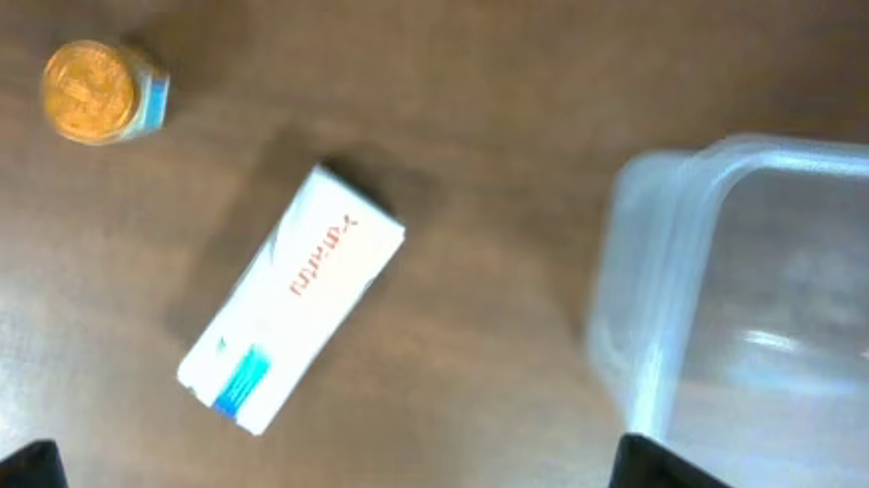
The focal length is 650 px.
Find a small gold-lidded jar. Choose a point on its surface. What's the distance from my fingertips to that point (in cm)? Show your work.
Where the fingertips would meet: pixel (338, 473), depth: about 9.5 cm
Small gold-lidded jar: pixel (106, 86), depth: about 26.2 cm
Ahead = object depth - fingertip depth = 26.2 - 9.5 = 16.7 cm
Right of the fingertips: about -9.6 cm
Down from the fingertips: about -9.8 cm
Total distance = sqrt(ahead^2 + right^2 + down^2) = sqrt(16.7^2 + (-9.6)^2 + (-9.8)^2) = 21.6 cm
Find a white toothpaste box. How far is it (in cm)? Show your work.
Position in the image: (335, 240)
Opposite edges: (211, 405), (363, 198)
Size in the image = sqrt((363 - 211)^2 + (405 - 198)^2) = 257 px
Physical size: about 12.2 cm
Depth = focal length * physical size / size in the image = 650 * 12.2 / 257 = 30.9 cm
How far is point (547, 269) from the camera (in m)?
0.320
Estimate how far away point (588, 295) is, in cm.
32.2
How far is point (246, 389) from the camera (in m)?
0.306
